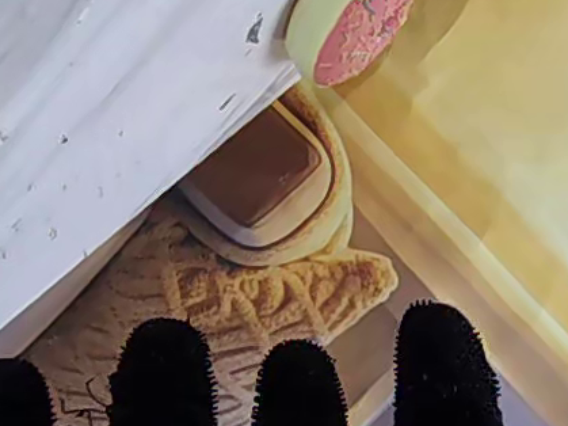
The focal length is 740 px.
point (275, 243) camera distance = 0.551 m.
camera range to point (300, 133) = 0.578 m.
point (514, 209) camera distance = 0.570 m.
